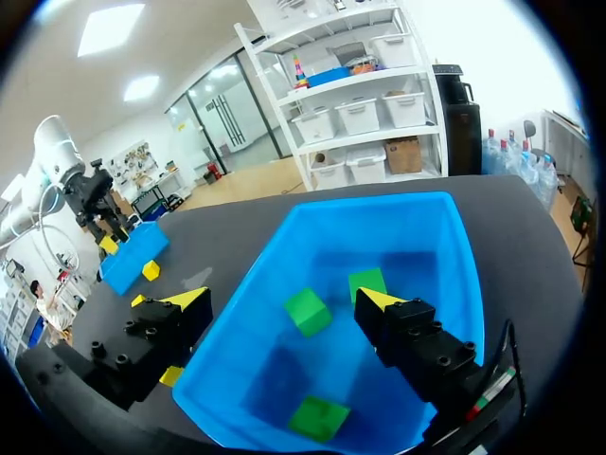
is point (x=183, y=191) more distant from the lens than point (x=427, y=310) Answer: yes
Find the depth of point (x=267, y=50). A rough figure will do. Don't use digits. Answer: one hundred eight centimetres
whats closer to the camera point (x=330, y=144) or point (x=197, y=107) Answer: point (x=330, y=144)
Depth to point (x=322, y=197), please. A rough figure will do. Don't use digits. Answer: thirty-seven centimetres
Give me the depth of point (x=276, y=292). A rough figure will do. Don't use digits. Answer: eighteen centimetres
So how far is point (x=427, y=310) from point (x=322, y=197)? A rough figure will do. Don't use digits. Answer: thirty-two centimetres
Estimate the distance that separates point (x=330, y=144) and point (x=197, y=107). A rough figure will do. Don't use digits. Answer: three hundred forty-six centimetres
